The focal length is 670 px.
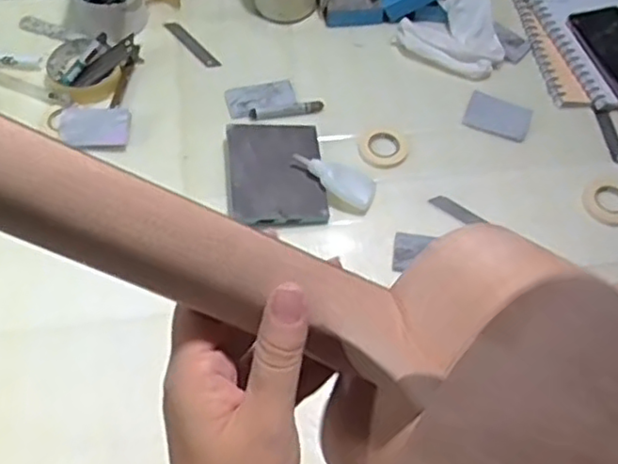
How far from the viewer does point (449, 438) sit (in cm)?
27.4

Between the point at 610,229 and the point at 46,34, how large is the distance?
26.39 inches

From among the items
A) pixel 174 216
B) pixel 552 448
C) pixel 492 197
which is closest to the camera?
pixel 174 216

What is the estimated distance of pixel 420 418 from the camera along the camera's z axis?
26.8 centimetres

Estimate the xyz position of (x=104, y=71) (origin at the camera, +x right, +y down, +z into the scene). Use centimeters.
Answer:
(-23.0, -18.2, 75.5)

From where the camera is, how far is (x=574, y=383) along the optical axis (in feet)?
0.958

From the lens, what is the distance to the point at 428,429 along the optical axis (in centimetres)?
27.0

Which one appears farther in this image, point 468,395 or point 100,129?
point 100,129

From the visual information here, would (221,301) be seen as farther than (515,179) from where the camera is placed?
No

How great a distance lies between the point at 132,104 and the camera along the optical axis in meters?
0.757

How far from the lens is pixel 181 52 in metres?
0.787

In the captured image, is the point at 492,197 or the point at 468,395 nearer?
the point at 468,395

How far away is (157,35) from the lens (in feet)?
2.619

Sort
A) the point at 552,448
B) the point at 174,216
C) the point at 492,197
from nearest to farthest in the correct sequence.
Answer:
1. the point at 174,216
2. the point at 552,448
3. the point at 492,197

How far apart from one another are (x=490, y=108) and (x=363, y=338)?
0.504 m

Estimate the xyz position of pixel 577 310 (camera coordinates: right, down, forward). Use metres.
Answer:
(0.112, 0.033, 0.278)

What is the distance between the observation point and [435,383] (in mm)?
266

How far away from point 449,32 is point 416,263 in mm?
551

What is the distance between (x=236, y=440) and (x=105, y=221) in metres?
0.096

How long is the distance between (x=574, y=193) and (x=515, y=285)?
451 mm

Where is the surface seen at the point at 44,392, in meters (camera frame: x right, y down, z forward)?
(-0.217, 0.131, 0.562)

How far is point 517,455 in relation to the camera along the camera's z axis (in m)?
0.291

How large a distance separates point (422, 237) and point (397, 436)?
0.395 meters
